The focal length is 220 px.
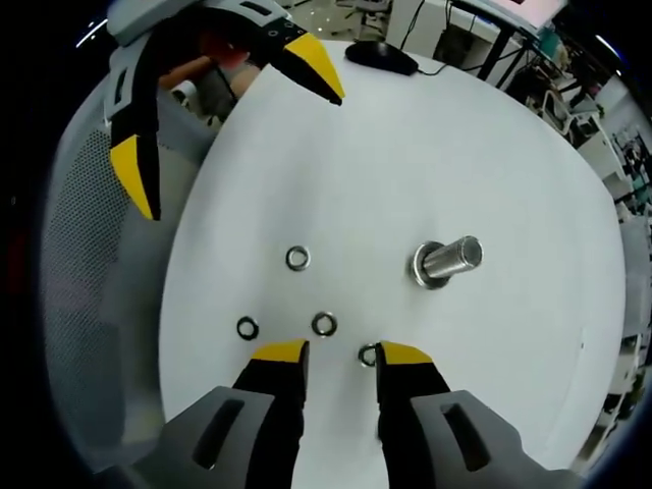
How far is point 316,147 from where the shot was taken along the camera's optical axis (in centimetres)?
18.9

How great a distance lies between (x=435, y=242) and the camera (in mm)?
150

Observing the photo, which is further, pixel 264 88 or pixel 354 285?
pixel 264 88

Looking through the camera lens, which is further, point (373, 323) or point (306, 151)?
point (306, 151)

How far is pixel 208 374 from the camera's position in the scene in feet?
0.459

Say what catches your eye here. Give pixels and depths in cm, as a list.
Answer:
- large bolt (447, 261): 11.5 cm

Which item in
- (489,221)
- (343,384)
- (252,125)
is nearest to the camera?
(343,384)

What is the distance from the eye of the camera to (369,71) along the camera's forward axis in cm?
22.6

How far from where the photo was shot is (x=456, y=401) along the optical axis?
49mm

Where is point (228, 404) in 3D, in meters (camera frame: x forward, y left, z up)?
(0.049, 0.033, -0.049)

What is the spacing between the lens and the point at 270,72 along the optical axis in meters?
0.226

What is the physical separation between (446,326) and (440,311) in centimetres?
1.5

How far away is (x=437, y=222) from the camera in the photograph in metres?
0.173

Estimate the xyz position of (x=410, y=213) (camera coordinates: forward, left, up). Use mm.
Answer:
(174, -65, 31)

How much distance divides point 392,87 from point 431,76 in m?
0.096

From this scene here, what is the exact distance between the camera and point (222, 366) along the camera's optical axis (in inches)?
5.62

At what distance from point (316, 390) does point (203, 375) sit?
100 millimetres

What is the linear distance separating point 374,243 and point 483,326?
12.8cm
